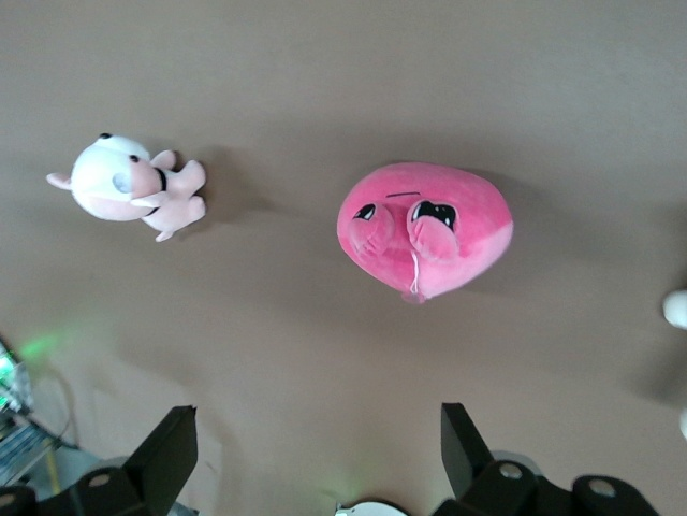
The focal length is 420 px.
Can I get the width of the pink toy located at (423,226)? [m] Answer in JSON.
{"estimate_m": 0.154}

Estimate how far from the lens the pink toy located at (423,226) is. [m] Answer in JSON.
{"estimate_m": 0.354}

